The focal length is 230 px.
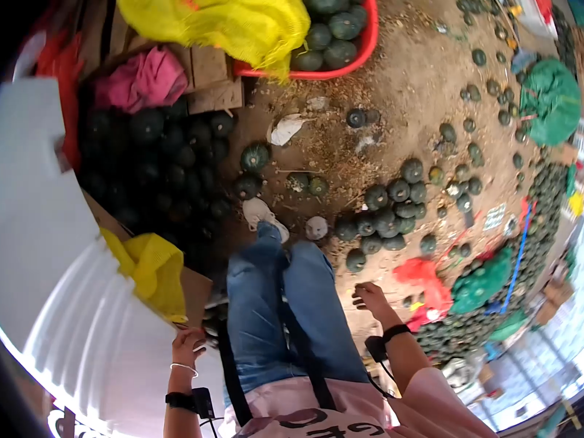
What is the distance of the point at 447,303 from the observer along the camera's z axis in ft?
3.810

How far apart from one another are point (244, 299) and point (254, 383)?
7.88 inches

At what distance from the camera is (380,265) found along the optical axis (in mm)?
1120

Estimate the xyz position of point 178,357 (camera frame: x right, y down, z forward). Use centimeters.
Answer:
(-25.2, 29.1, 36.7)

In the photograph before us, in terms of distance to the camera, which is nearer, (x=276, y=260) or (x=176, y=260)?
(x=176, y=260)

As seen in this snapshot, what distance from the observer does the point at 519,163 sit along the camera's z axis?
88.2 centimetres

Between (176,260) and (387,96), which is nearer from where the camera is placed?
(176,260)

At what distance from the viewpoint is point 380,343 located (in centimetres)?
41.0

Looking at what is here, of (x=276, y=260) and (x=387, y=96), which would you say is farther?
(x=387, y=96)

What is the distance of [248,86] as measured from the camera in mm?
710

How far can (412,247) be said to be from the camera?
43.82 inches

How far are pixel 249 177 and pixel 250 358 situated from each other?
62.5 centimetres

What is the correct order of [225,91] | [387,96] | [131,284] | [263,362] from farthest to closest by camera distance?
[387,96] > [225,91] > [131,284] > [263,362]

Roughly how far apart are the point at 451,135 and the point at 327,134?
0.604m

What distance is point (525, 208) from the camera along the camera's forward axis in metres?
1.076

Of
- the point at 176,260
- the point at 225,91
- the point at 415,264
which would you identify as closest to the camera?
the point at 176,260

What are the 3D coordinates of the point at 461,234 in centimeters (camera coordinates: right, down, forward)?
(106.8, 10.6, 112.4)

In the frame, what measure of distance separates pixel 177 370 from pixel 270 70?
716 mm

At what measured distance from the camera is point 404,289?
1.195m

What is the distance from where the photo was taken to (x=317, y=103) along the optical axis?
76.5 cm

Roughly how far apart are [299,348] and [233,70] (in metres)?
0.766

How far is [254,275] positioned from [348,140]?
62.2 cm

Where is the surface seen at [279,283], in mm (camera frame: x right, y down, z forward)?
(-36, 173, 587)
